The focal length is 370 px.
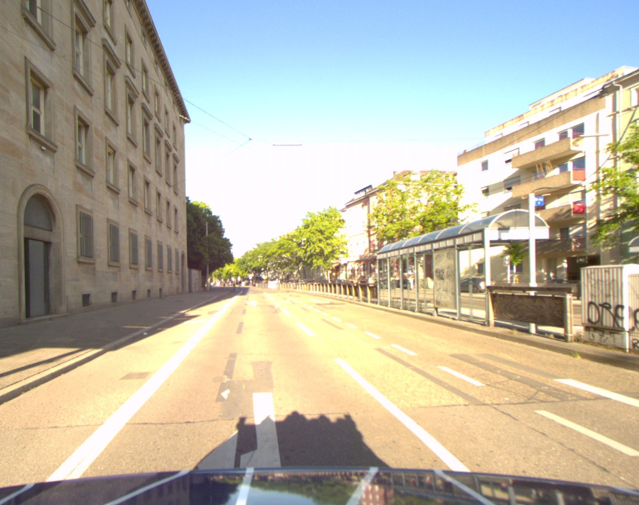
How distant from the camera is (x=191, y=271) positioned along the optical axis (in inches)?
1817

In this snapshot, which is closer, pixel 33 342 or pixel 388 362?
pixel 388 362

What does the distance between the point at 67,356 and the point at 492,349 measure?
9289 mm

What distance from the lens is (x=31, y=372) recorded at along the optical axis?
5.59 metres

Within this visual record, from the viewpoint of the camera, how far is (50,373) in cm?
561

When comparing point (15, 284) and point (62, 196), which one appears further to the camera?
point (62, 196)

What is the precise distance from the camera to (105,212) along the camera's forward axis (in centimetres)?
1699

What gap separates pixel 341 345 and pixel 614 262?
107 ft

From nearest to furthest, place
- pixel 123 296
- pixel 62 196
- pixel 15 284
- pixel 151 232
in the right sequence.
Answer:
pixel 15 284 → pixel 62 196 → pixel 123 296 → pixel 151 232

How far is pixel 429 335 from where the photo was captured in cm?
1059

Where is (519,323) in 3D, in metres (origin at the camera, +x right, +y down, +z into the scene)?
(4.42, 1.67, 9.38)

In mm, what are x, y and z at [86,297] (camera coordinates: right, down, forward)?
(-10490, 1971, 14621)

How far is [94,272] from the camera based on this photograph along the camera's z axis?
50.6ft

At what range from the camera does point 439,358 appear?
24.9 ft

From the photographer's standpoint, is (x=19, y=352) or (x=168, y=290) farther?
(x=168, y=290)

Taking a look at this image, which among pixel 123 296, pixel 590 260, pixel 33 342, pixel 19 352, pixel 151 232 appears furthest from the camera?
pixel 590 260

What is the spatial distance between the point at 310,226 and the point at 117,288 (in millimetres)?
49983

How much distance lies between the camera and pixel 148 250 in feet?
78.8

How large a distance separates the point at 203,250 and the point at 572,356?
4678 cm

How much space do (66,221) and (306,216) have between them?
186 feet

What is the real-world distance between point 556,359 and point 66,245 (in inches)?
609

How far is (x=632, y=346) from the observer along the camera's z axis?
691 cm

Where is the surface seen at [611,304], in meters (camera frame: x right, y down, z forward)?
(4.81, 0.94, 7.28)
